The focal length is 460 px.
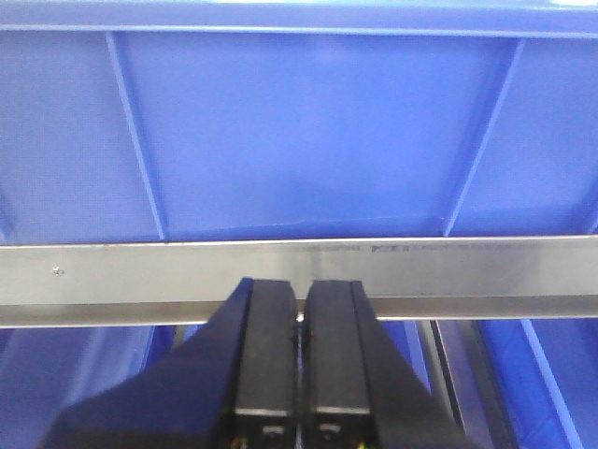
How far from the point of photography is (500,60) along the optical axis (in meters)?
0.228

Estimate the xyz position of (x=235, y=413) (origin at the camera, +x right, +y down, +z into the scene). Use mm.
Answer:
(-8, 32, 71)

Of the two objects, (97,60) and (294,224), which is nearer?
(97,60)

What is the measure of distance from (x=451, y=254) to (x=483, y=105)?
0.101 meters

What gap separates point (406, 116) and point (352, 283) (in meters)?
0.158

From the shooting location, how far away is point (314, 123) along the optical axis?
0.814 feet

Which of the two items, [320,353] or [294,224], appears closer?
[320,353]

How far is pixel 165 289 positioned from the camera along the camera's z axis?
0.306 m

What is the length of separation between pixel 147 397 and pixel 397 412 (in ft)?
0.117

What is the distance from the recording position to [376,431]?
63mm

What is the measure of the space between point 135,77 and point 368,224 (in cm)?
16.3

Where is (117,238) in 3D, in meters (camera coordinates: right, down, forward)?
(-0.108, 0.022, 0.293)

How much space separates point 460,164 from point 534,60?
67 mm

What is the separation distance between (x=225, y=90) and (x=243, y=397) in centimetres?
18.1

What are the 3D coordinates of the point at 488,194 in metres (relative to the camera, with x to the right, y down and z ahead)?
(0.127, -0.006, 0.296)

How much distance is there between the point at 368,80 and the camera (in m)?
0.230

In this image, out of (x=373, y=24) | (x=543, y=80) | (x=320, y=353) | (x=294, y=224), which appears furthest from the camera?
(x=294, y=224)

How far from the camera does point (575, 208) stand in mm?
294

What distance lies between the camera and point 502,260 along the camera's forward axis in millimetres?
304

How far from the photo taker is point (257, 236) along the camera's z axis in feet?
0.976

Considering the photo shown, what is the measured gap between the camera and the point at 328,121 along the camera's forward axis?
9.76 inches

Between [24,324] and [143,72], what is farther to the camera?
[24,324]

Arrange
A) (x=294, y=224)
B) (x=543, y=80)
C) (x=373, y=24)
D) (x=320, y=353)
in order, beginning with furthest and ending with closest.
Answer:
1. (x=294, y=224)
2. (x=543, y=80)
3. (x=373, y=24)
4. (x=320, y=353)
